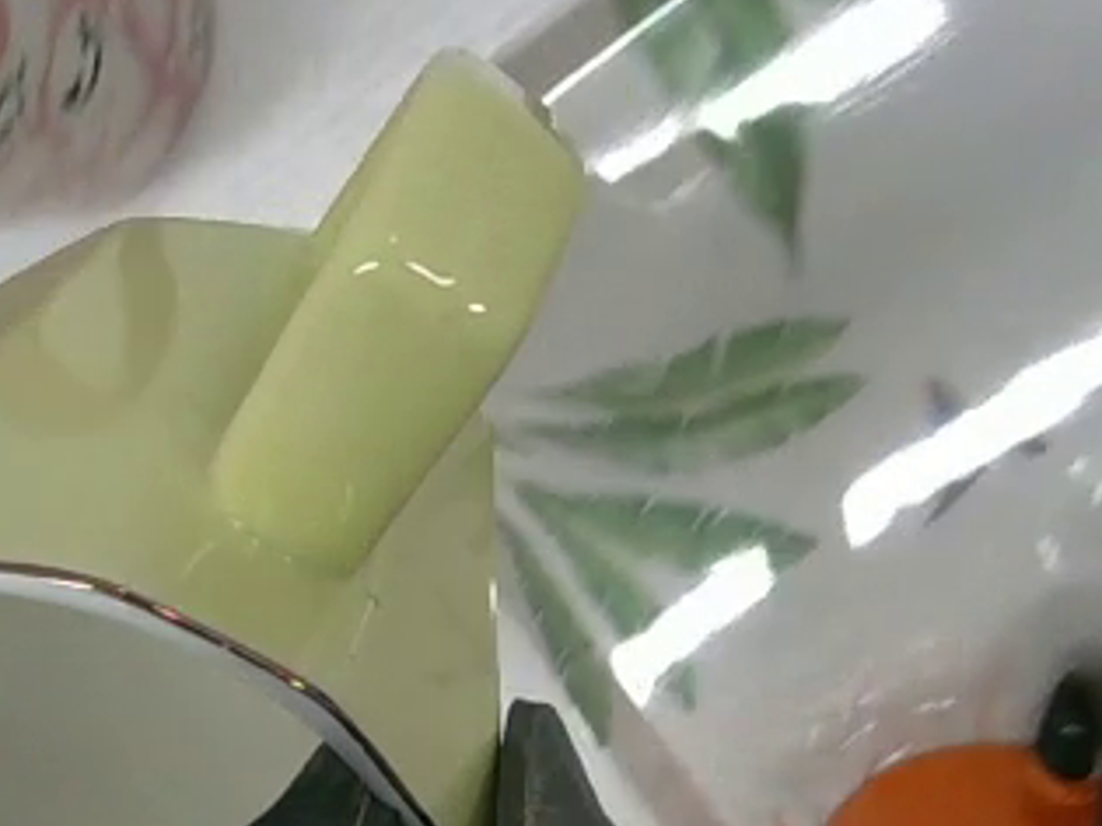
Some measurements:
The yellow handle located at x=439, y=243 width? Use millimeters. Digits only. 16
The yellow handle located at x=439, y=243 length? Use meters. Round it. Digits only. 0.04
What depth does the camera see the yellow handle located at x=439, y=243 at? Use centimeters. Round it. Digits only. 10
